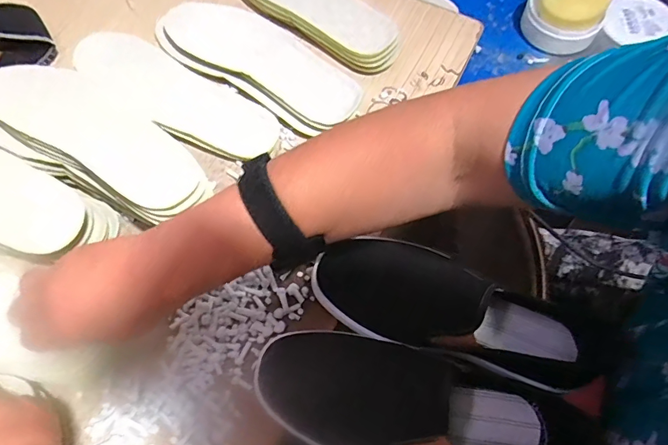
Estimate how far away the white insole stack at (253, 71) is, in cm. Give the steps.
Edges: (170, 9), (352, 118)
Real span ≈ 24.3 cm
Apparent span = √((352 - 170)² + (118 - 9)²) = 212 px
Focal length ≈ 420 px
Depth = focal length · real span / apparent span = 420 · 24.3 / 212 = 48.1 cm
